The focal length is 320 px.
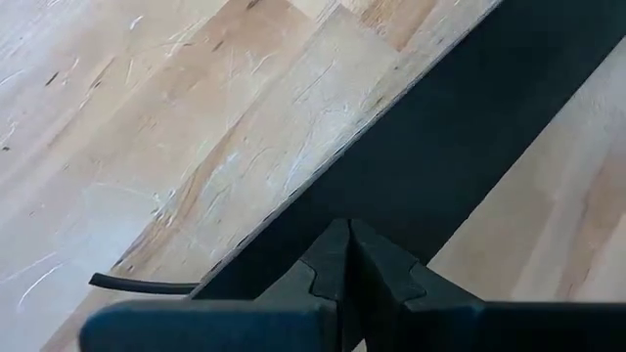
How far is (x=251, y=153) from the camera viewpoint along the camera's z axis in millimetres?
134

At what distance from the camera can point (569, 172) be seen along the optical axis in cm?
15.5

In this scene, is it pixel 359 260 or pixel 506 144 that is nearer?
pixel 359 260

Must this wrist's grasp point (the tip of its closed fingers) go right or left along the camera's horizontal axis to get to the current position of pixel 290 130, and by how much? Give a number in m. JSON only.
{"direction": "left", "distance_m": 0.021}

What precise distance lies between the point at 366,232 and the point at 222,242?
6.5cm

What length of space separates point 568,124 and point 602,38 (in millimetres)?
38

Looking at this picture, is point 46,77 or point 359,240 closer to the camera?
point 359,240

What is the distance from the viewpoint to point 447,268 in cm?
14.5

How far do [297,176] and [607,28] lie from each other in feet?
0.50

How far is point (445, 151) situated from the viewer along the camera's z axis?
126mm

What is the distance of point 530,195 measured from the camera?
15.4cm

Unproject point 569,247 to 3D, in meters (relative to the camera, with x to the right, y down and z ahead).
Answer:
(0.129, 0.035, 0.159)

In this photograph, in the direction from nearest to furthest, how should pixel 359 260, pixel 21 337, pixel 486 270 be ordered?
pixel 359 260 → pixel 21 337 → pixel 486 270

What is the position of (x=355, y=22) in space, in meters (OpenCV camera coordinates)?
(0.018, -0.071, 0.144)

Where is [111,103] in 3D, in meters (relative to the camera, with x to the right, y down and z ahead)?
(-0.082, -0.030, 0.126)

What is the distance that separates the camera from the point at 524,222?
0.15m

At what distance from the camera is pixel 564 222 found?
15.8 cm

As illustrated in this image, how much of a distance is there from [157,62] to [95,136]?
3.9 centimetres

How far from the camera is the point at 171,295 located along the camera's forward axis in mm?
124

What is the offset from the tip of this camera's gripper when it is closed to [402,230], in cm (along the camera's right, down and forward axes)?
(2.4, 0.1, 1.4)

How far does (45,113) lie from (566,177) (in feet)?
0.76

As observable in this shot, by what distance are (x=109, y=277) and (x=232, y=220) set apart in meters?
0.05

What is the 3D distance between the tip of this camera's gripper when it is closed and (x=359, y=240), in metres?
0.02

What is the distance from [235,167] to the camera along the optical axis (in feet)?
0.43

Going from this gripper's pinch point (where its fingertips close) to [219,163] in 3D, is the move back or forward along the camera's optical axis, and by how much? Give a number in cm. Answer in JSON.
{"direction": "forward", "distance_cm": 2.2}

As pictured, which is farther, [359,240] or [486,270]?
[486,270]

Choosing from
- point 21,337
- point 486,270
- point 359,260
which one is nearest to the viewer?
point 359,260
